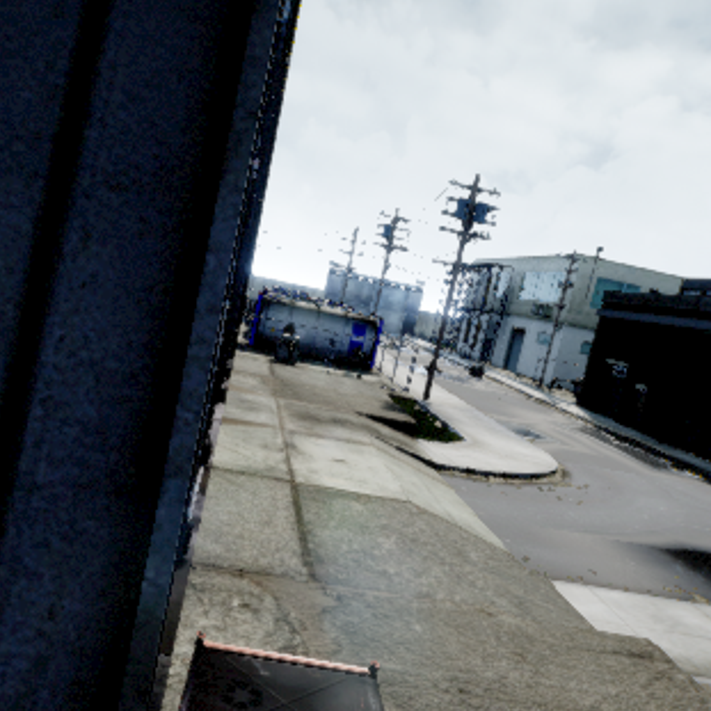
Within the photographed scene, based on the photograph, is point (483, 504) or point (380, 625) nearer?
point (380, 625)

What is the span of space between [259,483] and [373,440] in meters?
6.70

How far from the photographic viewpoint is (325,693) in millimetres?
4278

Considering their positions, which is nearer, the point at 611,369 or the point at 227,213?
the point at 227,213

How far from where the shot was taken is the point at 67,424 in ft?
7.02

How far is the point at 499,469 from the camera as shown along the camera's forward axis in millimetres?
20729

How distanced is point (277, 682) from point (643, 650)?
250 inches

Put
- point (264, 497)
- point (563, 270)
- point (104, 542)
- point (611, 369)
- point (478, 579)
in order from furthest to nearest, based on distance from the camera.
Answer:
point (563, 270) > point (611, 369) > point (264, 497) > point (478, 579) > point (104, 542)

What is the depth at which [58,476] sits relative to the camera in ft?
6.95

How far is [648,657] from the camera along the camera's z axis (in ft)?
28.7

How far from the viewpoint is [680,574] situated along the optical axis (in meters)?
15.0

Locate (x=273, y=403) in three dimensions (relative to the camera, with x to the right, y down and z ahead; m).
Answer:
(-2.36, 1.45, 20.65)

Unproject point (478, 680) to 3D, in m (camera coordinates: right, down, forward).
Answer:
(1.25, 3.32, 7.26)

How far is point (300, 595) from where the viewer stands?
327 inches

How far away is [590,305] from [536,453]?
33649 millimetres

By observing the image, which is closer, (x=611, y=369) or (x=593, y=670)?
(x=593, y=670)

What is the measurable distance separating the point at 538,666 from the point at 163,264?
7.20m

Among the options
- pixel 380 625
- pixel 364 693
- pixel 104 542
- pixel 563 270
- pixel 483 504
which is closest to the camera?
pixel 104 542

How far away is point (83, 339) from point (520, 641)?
7.60 meters

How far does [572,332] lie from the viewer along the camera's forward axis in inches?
2191

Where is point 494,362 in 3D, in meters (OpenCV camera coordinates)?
(12.81, 0.96, 68.41)

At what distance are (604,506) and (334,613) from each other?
13774 mm

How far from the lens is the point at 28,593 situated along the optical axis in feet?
6.78
